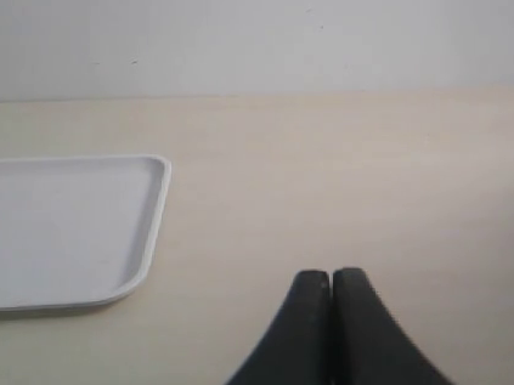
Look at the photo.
<question>Must the end effector translate rightward to align with the tray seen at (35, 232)? Reply YES or NO.</question>
<answer>NO</answer>
<question>Along the gripper's pointing direction, how far is the fingertip plane from the tray?</question>
<answer>About 30.6 cm.</answer>
